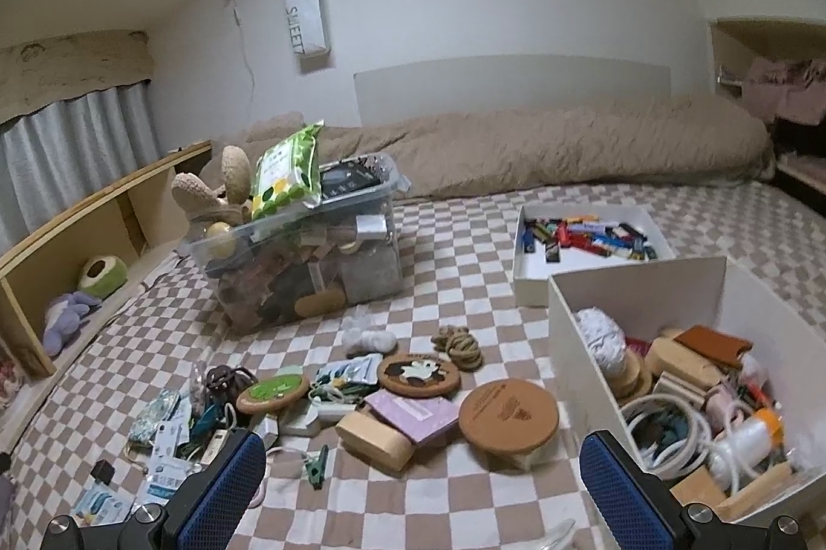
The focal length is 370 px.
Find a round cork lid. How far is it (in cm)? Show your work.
Position in the image: (506, 416)
Edges: (459, 417), (559, 417)
Size in pixels = 559 - 459 = 100 px
True size ≈ 9.6 cm
Depth = focal length * true size / size in pixels = 370 * 9.6 / 100 = 35.5 cm
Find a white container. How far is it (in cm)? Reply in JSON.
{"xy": [530, 284], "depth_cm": 51.9}
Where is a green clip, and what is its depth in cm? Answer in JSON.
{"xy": [315, 468], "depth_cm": 35.4}
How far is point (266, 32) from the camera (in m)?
0.929
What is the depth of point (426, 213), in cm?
91.6
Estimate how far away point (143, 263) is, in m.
0.929
